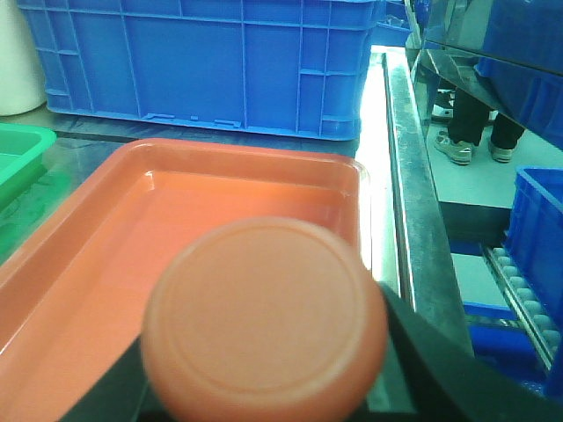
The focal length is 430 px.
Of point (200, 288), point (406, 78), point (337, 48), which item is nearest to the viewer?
point (200, 288)

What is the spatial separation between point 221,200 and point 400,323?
34.5 centimetres

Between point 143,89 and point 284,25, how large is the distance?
19.7 cm

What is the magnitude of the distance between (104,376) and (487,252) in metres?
0.933

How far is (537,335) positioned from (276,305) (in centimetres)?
74.2

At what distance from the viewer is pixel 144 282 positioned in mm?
339

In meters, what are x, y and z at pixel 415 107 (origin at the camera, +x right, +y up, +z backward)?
(0.180, 0.118, -0.577)

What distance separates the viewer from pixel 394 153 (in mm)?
484

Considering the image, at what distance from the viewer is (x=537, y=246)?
74.5 centimetres

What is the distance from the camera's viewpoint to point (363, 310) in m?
0.080

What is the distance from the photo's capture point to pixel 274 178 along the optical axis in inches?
17.82

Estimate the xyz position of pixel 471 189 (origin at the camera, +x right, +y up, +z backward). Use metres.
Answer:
(0.829, 0.032, -1.880)

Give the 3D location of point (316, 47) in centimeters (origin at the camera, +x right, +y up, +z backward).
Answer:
(4.0, 16.3, -47.5)

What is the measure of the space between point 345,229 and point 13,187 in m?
0.324

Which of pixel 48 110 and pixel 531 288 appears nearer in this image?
pixel 48 110

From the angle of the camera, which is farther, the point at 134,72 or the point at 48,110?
the point at 48,110

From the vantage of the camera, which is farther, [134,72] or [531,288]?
[531,288]

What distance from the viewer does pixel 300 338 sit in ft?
0.248

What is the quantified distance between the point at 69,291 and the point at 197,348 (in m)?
0.298

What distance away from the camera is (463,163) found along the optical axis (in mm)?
2055

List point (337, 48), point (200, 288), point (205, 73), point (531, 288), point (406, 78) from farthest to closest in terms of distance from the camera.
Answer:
point (531, 288), point (406, 78), point (205, 73), point (337, 48), point (200, 288)

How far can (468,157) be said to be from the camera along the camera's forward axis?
2.041 metres

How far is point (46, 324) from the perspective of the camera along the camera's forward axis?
0.307 metres
